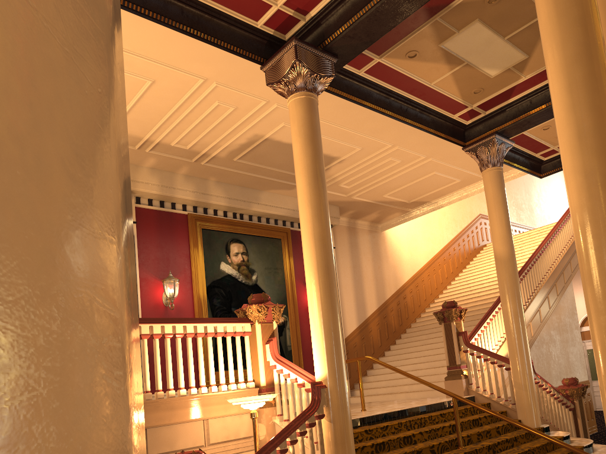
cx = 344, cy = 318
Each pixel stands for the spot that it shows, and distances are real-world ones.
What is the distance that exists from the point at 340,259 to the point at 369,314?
5.52 feet

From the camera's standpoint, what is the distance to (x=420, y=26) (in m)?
6.25

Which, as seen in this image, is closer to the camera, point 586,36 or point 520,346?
point 586,36

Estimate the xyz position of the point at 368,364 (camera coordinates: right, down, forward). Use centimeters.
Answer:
(68, 119, 1331)

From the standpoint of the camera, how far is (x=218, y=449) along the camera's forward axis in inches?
234

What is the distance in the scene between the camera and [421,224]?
52.3 ft

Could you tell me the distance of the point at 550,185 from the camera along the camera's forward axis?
76.3 feet

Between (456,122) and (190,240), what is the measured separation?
17.6 ft

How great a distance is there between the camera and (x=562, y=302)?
13087 mm

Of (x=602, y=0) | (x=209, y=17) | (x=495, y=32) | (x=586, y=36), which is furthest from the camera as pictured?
(x=495, y=32)

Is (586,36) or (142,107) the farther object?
(142,107)

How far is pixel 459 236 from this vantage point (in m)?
17.3

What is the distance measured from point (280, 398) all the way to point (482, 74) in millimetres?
5395

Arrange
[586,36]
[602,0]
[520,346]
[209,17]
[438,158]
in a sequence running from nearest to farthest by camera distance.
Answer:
[586,36] < [602,0] < [209,17] < [520,346] < [438,158]

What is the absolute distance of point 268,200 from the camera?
11.1 m

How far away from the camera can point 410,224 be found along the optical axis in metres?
15.5

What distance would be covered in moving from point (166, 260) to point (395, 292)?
6.80 metres

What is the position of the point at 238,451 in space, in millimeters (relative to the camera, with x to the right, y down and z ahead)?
(-1229, 1586, 6113)

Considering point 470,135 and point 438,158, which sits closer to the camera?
point 470,135

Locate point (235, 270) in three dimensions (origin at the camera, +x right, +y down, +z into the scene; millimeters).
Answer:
(-2254, -1002, 10703)

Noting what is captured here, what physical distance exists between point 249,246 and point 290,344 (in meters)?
2.33

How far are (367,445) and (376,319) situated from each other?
7576 mm

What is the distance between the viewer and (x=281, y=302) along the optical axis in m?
11.4
